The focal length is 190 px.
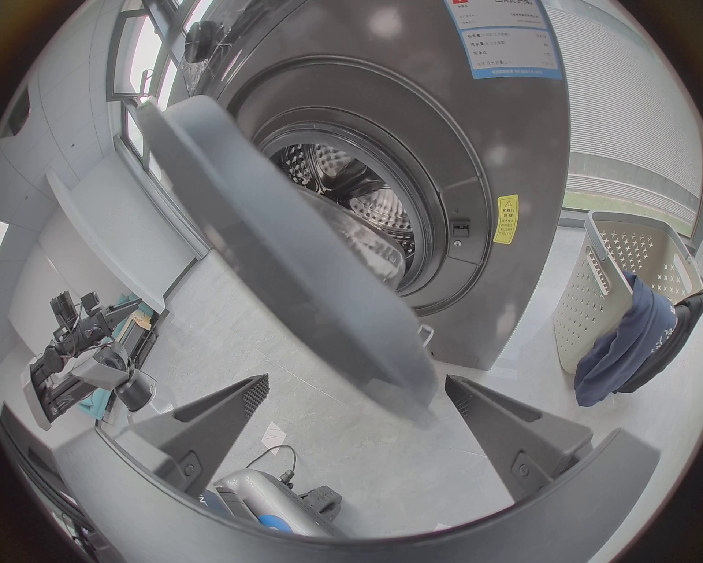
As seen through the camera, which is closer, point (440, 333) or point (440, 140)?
point (440, 140)

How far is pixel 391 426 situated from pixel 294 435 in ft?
1.097

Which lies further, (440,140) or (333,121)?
(333,121)

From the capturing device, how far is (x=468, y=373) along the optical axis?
45.6 cm

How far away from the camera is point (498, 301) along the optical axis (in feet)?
0.744

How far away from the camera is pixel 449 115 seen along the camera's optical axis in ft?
0.342

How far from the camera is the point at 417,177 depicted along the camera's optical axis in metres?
0.167

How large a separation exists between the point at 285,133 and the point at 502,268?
0.296 meters

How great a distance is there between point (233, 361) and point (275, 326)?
0.314m

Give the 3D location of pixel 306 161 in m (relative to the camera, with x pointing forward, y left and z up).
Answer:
(0.526, 0.141, 0.371)

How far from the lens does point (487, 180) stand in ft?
0.421

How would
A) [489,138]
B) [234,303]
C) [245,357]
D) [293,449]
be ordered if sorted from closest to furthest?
[489,138] < [293,449] < [245,357] < [234,303]

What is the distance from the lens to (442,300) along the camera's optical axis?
0.293 meters

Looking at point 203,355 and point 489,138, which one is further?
point 203,355

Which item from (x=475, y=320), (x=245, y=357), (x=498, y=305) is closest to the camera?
(x=498, y=305)

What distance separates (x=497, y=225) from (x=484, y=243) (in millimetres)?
27

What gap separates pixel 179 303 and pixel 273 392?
89.42 inches

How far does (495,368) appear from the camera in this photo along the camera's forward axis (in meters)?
0.427

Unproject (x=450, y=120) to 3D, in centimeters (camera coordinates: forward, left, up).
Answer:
(10.7, -7.4, 12.2)

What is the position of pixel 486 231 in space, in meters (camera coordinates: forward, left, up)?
(0.166, -0.136, 0.050)

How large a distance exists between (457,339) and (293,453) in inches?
24.05

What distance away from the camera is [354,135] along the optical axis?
0.156m

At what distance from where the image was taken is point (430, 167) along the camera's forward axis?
0.151m
